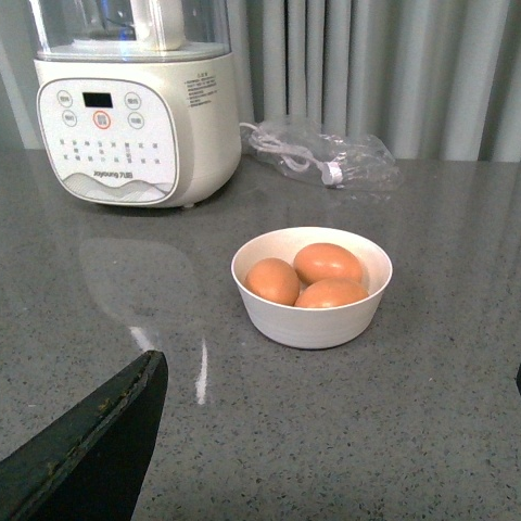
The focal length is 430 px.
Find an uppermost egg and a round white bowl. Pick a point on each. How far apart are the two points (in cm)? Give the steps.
Uppermost egg: at (328, 262), depth ≈ 34.1 cm
Round white bowl: at (312, 315), depth ≈ 27.7 cm
Gap across the image ≈ 3.7 cm
Depth gap = 34.1 - 27.7 = 6.4 cm
Straight-line distance = sqrt(gap across the image^2 + depth gap^2) = sqrt(3.7^2 + 6.4^2) = 7.4 cm
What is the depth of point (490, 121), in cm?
69.7
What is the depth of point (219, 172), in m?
0.516
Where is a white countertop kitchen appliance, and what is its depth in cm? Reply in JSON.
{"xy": [137, 121], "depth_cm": 43.3}
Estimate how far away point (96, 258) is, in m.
0.417
